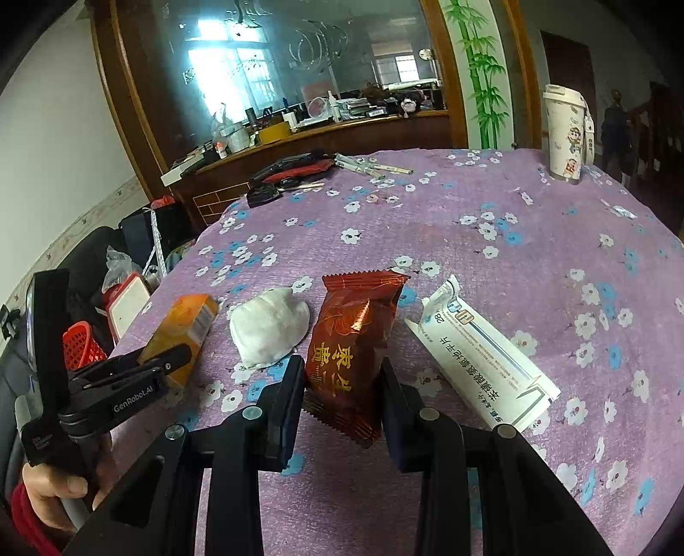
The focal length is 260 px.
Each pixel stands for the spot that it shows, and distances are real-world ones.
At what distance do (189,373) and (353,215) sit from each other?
27.9 cm

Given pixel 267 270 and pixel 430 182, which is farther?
pixel 430 182

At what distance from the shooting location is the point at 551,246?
0.213 metres

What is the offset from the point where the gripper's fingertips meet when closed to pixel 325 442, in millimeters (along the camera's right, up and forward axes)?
(-8, -55, 16)

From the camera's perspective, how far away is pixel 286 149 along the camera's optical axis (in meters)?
0.731

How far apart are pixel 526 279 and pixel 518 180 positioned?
0.899ft

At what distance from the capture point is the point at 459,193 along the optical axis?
0.338 m

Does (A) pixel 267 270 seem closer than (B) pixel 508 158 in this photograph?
Yes

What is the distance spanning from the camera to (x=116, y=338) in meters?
0.668

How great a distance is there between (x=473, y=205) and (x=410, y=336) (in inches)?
9.02

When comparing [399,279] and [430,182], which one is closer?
[399,279]

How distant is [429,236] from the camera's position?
0.901ft

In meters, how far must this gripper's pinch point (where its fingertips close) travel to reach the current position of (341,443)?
0.056

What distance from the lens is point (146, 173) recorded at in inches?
40.83

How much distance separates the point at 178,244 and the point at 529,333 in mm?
1325

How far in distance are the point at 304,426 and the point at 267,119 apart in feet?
3.169

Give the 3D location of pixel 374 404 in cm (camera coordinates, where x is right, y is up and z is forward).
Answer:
(1.5, -4.5, 10.1)

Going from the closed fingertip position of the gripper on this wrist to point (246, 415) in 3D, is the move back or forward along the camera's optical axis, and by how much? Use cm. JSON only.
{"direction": "back", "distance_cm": 5.4}

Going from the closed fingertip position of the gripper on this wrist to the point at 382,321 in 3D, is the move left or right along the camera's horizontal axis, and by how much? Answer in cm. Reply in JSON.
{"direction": "right", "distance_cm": 1.8}

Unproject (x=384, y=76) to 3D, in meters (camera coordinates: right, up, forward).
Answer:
(0.154, 0.718, 0.630)

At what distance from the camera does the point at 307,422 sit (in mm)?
158

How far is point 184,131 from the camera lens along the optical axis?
37.88 inches

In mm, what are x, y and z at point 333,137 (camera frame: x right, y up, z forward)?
(-11, 467, 675)

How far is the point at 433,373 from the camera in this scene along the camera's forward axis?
162 mm

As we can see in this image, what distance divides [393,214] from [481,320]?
0.680 feet

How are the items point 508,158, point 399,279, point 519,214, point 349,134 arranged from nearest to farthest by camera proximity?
point 399,279
point 519,214
point 508,158
point 349,134

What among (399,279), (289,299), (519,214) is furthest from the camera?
(519,214)
